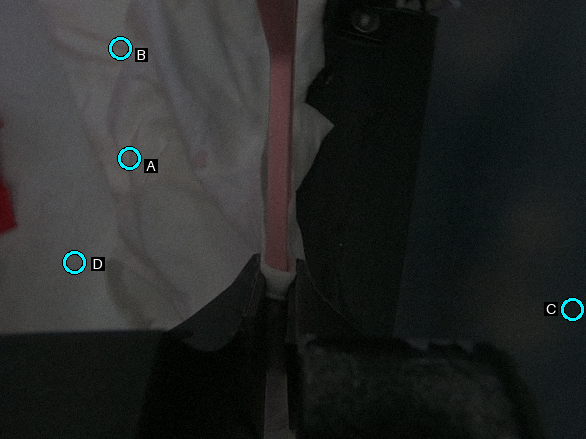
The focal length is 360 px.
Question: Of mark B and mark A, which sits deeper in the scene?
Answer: Mark B.

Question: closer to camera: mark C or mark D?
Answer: Mark D.

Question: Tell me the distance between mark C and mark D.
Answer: Approx. 20.6 inches.

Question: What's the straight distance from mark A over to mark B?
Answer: Approx. 5.6 inches.

